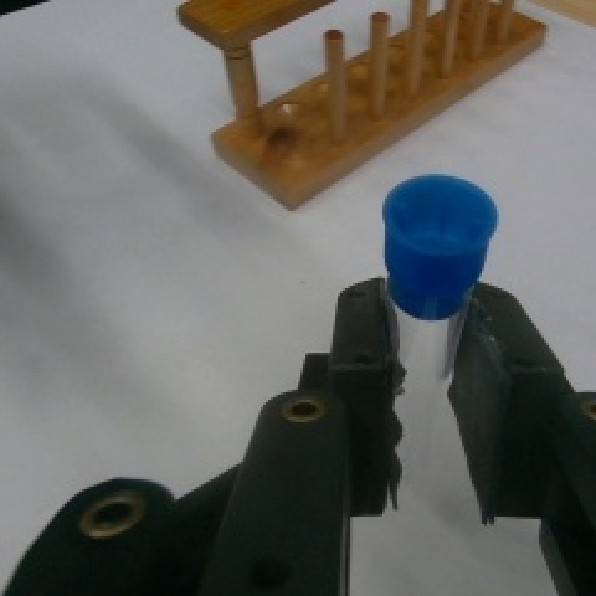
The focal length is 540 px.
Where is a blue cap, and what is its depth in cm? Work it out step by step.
Position in the image: (440, 242)
Endpoints: (386, 248), (487, 248)
Apparent size = 487 - 386 = 101 px
Real size ≈ 1.2 cm
Depth = focal length · real size / apparent size = 540 · 1.2 / 101 = 6.4 cm
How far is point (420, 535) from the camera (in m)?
0.19
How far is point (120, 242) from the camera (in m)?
0.27
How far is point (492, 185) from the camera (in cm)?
29.7
